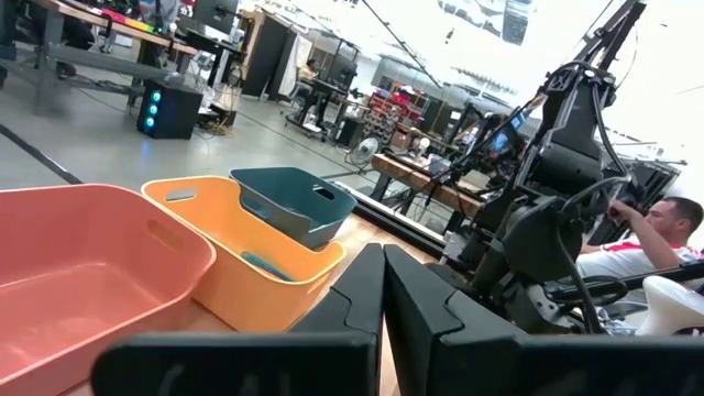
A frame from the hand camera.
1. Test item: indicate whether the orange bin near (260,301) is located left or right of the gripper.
Left.
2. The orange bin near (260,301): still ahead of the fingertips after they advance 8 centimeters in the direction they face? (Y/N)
Y.
